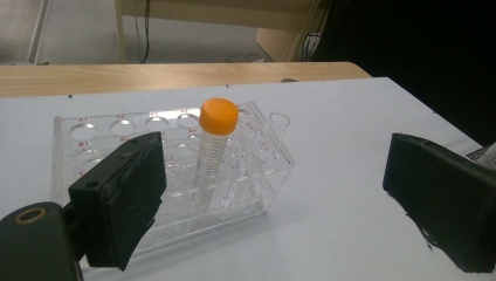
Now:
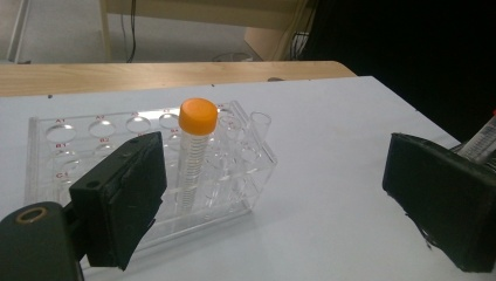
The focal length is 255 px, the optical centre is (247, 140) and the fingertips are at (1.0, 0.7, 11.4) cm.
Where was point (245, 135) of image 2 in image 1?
[262, 136]
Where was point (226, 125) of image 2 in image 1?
[244, 126]
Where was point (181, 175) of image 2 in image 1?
[200, 174]
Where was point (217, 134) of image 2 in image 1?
[235, 134]
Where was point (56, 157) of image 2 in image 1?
[79, 155]
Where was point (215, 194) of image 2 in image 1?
[232, 195]
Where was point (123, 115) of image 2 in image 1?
[142, 115]
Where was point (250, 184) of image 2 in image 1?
[267, 185]
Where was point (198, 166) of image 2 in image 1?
[216, 166]
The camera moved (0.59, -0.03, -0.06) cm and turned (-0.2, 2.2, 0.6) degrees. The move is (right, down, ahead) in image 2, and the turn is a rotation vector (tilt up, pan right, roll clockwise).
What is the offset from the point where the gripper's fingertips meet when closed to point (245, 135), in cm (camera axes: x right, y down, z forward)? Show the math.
Match in image 1: (262, 136)
Lens distortion: small
Without the rotation = (262, 136) rotated by (0.2, -2.2, -0.6) degrees = (252, 135)
Disparity in x = 252 − 245 = 7 px, too small to triangulate
Depth by eye ≈ 20.9 cm
Right of the camera = (x − centre x) × depth ÷ focal length = (245 − 247) × 20.9 ÷ 255 = -0.2 cm
Down from the camera = (y − centre y) × depth ÷ focal length = (135 − 140) × 20.9 ÷ 255 = -0.4 cm
Offset = (right, down, depth) − fingertips = (-0.2, -0.4, 20.9) − (1.0, 0.7, 11.4) = (-1.2, -1.1, 9.5) cm
Is that point where the fingertips would close? no
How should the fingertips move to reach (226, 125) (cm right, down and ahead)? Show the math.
Match in image 1: (244, 126)
Lens distortion: small
Without the rotation = (244, 126) rotated by (0.2, -2.2, -0.6) degrees = (234, 125)
Disparity in x = 234 − 226 = 8 px, too small to triangulate
Depth by eye ≈ 21.3 cm
Right of the camera = (x − centre x) × depth ÷ focal length = (226 − 247) × 21.3 ÷ 255 = -1.8 cm
Down from the camera = (y − centre y) × depth ÷ focal length = (125 − 140) × 21.3 ÷ 255 = -1.3 cm
Offset = (right, down, depth) − fingertips = (-1.8, -1.3, 21.3) − (1.0, 0.7, 11.4) = (-2.8, -2.0, 9.9) cm
Is that point where the fingertips would close? no
